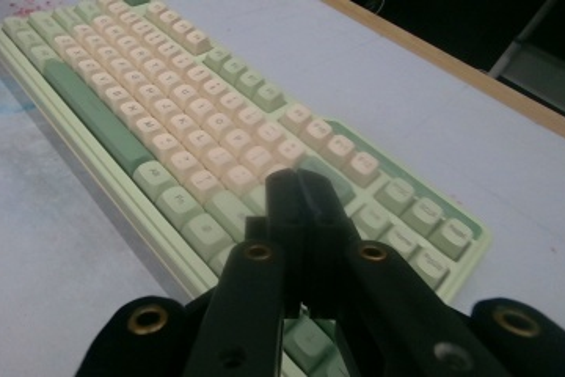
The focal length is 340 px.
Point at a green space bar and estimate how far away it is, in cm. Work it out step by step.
Location: (121, 145)
Edge pixels: (85, 125), (106, 106)
Size in pixels = √((106 − 85)² + (125 − 106)²) = 28 px
True size ≈ 1.8 cm
Depth = focal length × true size / size in pixels = 340 × 1.8 / 28 = 21.9 cm
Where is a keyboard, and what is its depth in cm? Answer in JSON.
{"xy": [179, 126], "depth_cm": 21.6}
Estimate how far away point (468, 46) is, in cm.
146.1
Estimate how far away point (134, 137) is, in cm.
20.8
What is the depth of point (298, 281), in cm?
8.2
